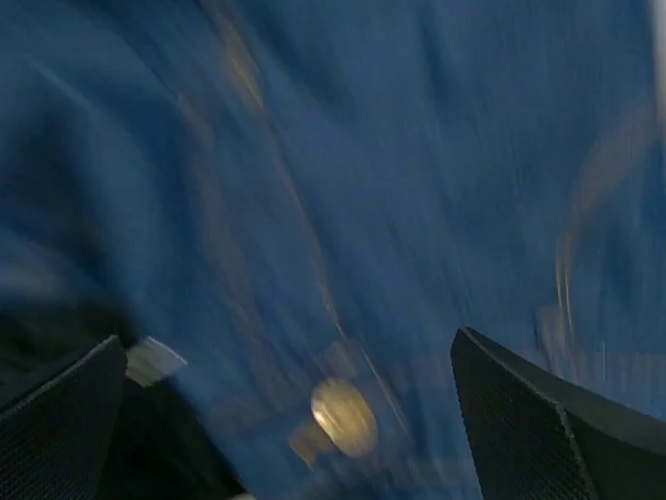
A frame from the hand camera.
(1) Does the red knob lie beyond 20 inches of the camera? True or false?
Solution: not in view
(2) Depth of point x=608, y=19 from the viewer? Measure in inches. No need to be exact.
Solution: 9 inches
(3) From where this photo was taken, how far away is point x=534, y=203? Measure in inches. No need to be exact.
Solution: 9 inches
